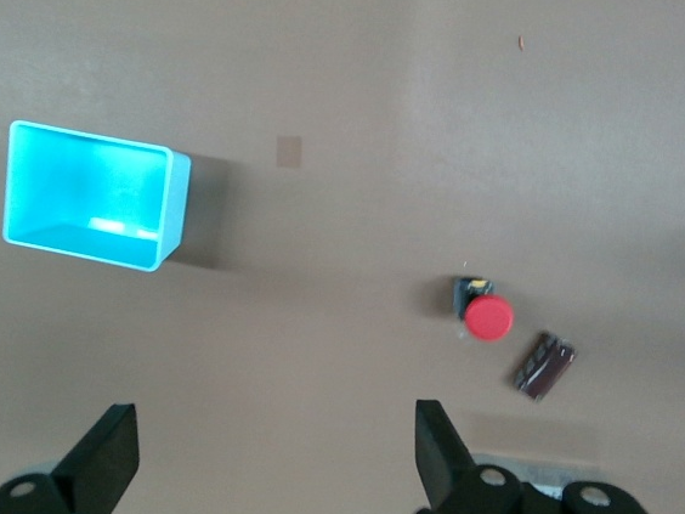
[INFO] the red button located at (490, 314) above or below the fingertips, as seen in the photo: above
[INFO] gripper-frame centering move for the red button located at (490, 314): right: 157 mm, then down: 21 mm
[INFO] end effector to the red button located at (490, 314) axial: 216 mm
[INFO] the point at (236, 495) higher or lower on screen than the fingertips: lower
